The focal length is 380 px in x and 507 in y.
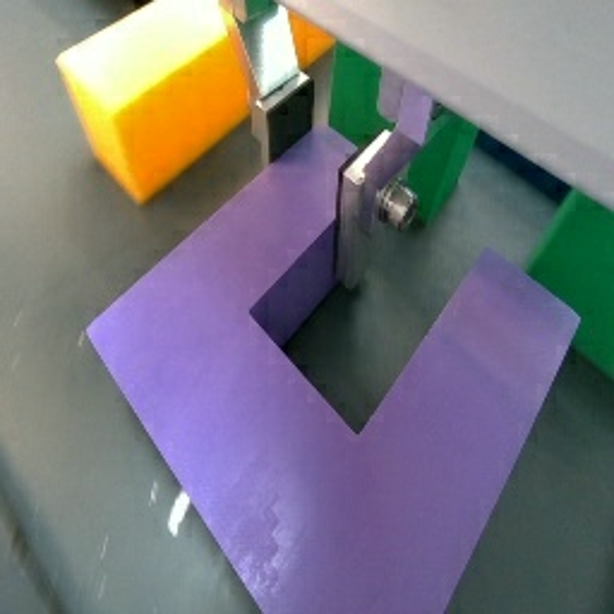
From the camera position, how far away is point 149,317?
0.378 feet

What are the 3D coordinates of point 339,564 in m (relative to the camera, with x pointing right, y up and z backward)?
(0.009, -0.045, -0.086)

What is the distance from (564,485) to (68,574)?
0.159m

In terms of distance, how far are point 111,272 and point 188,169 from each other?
52mm

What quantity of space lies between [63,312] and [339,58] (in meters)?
0.136

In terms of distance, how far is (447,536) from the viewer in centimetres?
9.0

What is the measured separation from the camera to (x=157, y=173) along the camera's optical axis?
165mm

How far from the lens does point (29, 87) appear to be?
0.649 ft

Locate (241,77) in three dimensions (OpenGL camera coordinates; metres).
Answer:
(-0.029, 0.083, -0.179)

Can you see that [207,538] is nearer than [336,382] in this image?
Yes

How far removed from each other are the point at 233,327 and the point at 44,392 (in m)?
0.074

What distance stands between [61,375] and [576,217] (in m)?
0.182

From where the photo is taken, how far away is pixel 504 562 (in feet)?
0.377

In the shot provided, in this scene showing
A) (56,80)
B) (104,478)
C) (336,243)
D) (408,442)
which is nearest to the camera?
(408,442)

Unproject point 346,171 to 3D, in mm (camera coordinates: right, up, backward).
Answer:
(15, 32, -119)

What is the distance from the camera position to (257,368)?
0.352ft

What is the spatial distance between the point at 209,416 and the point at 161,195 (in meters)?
0.099

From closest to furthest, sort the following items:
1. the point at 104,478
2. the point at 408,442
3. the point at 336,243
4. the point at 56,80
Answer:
the point at 408,442 < the point at 104,478 < the point at 336,243 < the point at 56,80

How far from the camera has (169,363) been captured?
10.8cm

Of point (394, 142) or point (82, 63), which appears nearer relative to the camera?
point (394, 142)

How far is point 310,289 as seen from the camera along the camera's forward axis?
5.65 inches

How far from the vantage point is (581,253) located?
12.7cm

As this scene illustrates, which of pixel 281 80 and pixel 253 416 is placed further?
pixel 281 80
